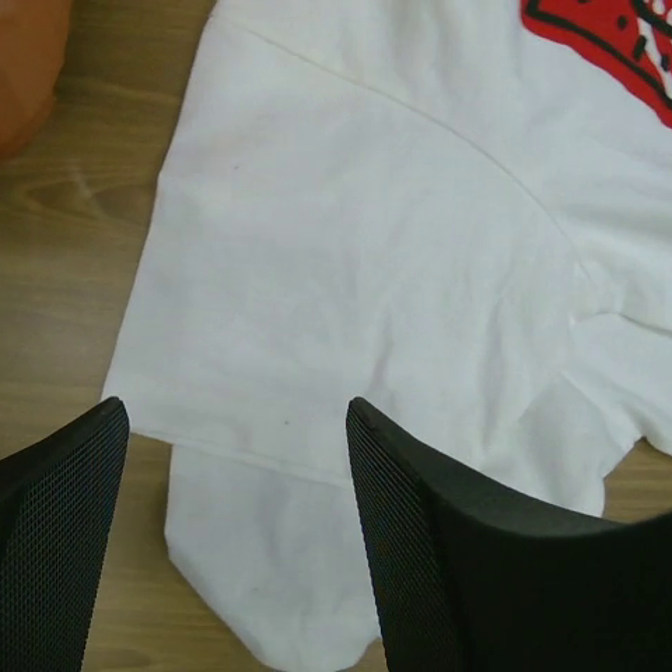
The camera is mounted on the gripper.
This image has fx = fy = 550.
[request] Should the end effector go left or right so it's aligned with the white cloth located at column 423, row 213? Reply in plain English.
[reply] To bring the tool in line with the white cloth located at column 423, row 213, nudge it right.
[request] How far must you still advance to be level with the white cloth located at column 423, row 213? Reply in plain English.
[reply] The axial distance from the jaws to the white cloth located at column 423, row 213 is 5.9 in.
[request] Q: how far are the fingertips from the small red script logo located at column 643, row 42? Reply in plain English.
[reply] Straight-line range from the fingertips to the small red script logo located at column 643, row 42: 12.7 in.
